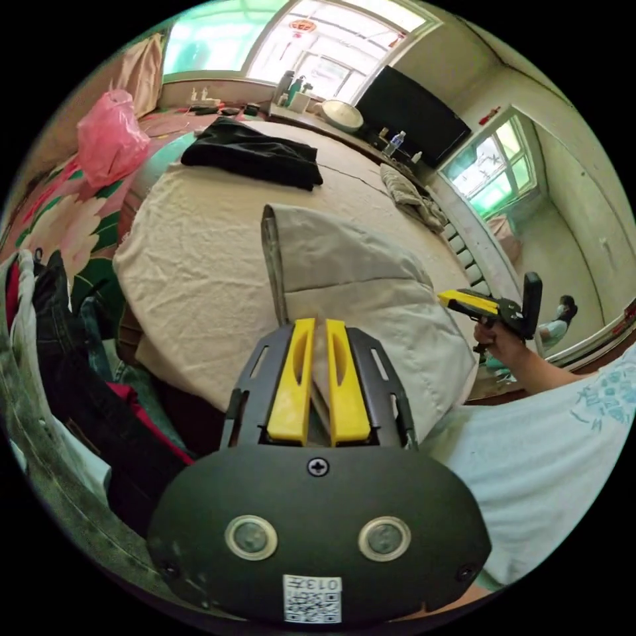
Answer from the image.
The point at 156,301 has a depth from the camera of 0.175 m.
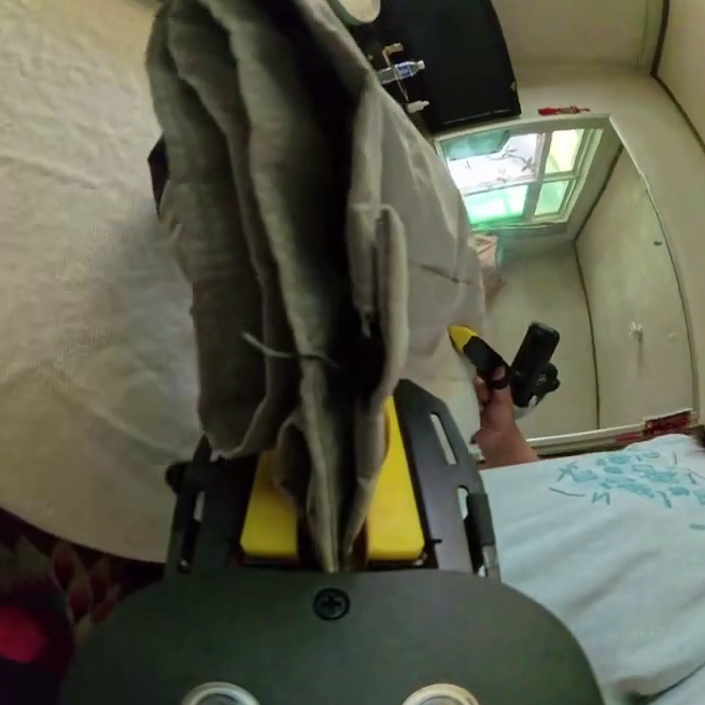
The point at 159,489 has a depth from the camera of 0.173 m.
